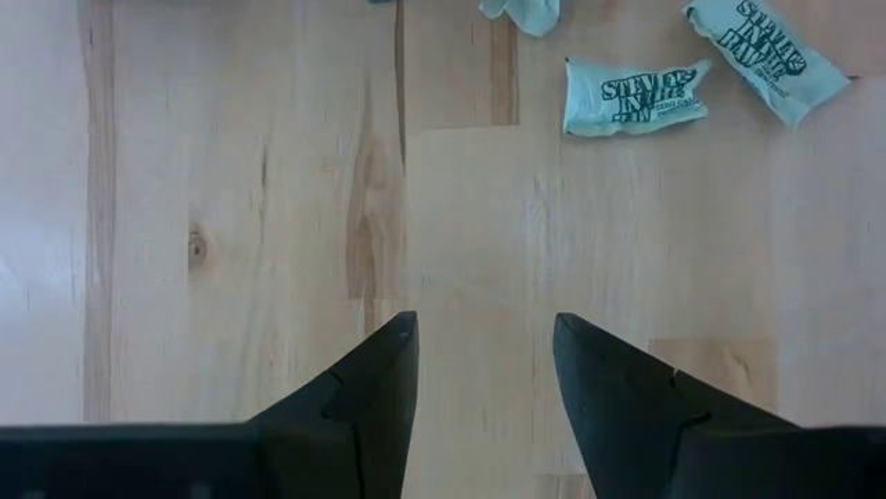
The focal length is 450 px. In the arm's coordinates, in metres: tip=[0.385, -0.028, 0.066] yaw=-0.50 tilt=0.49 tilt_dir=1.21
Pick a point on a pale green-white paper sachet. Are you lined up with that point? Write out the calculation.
Pale green-white paper sachet: at (795, 78)
Where the gripper would land: (486, 327)
Offset right in the image ≈ 0.109 m
Offset up in the image ≈ 0.086 m
Image right, in the arm's axes = (cos(yaw), sin(yaw)) = (cos(-0.50), sin(-0.50)) = (0.878, -0.479)
Image up, in the arm's axes = (-sin(yaw), cos(yaw)) = (0.479, 0.878)
Move = offset right × image right + offset up × image up = 0.109 × (0.878, -0.479) + 0.086 × (0.479, 0.878) = (0.137, 0.023) m
Target = tip + move = (0.385, -0.028) + (0.137, 0.023) = (0.522, -0.005) m
Length of the move = √(0.137² + 0.023²) = 0.139 m
Lined up (within 0.02 m)? 0.139 ≥ 0.02, so no
